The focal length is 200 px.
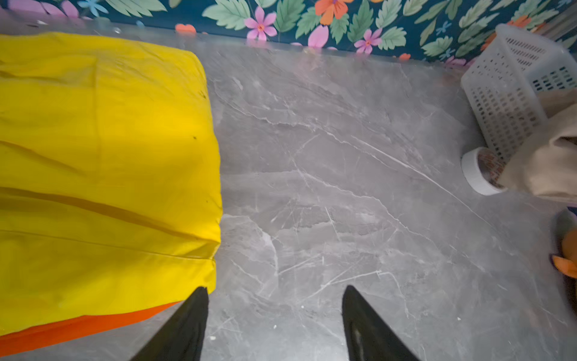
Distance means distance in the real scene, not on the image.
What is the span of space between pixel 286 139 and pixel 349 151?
0.114 meters

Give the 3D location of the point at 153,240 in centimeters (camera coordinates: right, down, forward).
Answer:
(-11.6, 5.1, 19.1)

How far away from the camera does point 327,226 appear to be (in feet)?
0.964

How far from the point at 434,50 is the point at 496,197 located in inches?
14.04

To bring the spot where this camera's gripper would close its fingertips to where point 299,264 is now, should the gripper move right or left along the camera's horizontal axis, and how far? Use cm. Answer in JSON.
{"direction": "right", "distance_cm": 3.1}

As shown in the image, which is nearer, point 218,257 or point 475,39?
point 218,257

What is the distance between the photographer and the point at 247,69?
1.122ft

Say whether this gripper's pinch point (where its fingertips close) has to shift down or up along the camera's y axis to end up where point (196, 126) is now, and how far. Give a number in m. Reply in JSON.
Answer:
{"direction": "up", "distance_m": 0.111}

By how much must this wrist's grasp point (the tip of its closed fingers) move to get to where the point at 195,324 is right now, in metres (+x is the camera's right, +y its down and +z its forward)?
(-0.029, -0.002, -0.019)

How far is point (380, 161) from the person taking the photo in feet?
1.179

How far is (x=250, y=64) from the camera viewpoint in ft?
1.139

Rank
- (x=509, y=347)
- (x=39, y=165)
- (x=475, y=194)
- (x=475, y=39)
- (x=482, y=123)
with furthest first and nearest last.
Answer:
(x=475, y=39) > (x=482, y=123) > (x=475, y=194) > (x=509, y=347) > (x=39, y=165)

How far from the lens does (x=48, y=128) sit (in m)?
0.175

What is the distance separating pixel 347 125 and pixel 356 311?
333 mm

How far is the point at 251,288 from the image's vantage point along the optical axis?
0.243 m

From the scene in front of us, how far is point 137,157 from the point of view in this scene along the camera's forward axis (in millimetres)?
201

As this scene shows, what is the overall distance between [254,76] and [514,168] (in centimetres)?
46.9

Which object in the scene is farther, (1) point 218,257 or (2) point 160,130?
(1) point 218,257

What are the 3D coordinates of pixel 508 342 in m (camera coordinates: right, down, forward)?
(0.365, 0.234, 0.317)

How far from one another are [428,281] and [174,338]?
0.380 meters

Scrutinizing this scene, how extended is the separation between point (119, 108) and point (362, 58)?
45.9 cm

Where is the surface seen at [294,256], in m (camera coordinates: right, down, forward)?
(0.023, 0.092, 0.268)

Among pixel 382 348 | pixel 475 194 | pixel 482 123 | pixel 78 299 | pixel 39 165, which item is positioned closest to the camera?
pixel 382 348

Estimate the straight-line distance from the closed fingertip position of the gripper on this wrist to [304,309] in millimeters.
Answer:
189

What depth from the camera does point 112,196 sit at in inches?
7.57

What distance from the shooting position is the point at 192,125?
0.225 metres

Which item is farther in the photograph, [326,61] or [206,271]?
[326,61]
